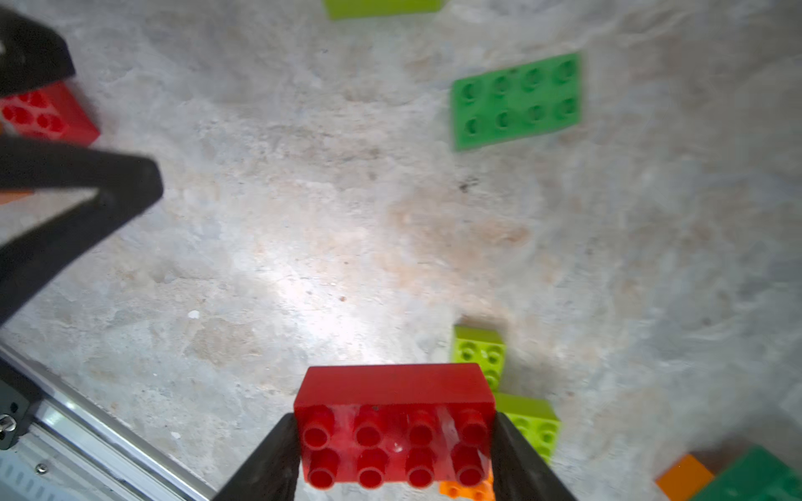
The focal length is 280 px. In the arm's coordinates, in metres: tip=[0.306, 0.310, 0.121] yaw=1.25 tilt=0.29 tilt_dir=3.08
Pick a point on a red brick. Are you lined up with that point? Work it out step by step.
Red brick: at (393, 390)
Where the gripper would land: (391, 424)
Gap right in the image ~ 0.000 m
Gap up in the image ~ 0.015 m
Image right, in the arm's axes = (cos(yaw), sin(yaw)) = (cos(1.25), sin(1.25)) = (0.315, 0.949)
Image up, in the arm's axes = (-sin(yaw), cos(yaw)) = (-0.949, 0.315)
Move = gap right * image right + gap up * image up = 0.000 * (0.315, 0.949) + 0.015 * (-0.949, 0.315) = (-0.014, 0.005) m
Goal = tip + move = (0.306, 0.310) + (-0.014, 0.005) = (0.292, 0.315) m
Length of the move = sqrt((-0.014)**2 + 0.005**2) = 0.015 m
Lined up (within 0.02 m)? 0.015 < 0.02, so yes
